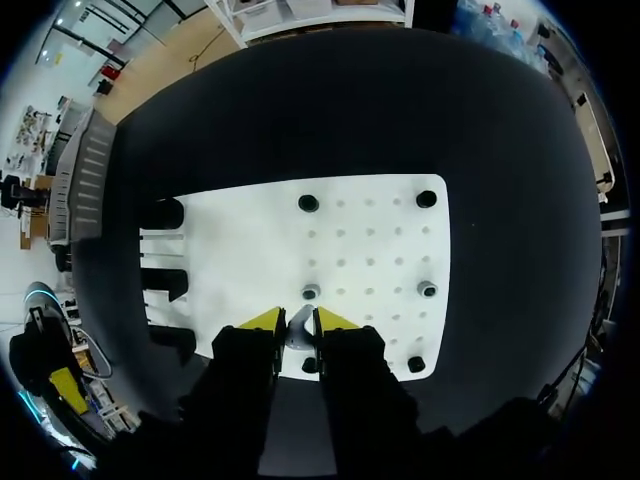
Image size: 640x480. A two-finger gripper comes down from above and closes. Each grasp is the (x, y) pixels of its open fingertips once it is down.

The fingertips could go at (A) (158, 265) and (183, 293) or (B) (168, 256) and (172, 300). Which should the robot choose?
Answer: B

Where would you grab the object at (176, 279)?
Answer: [[147, 260], [201, 294]]

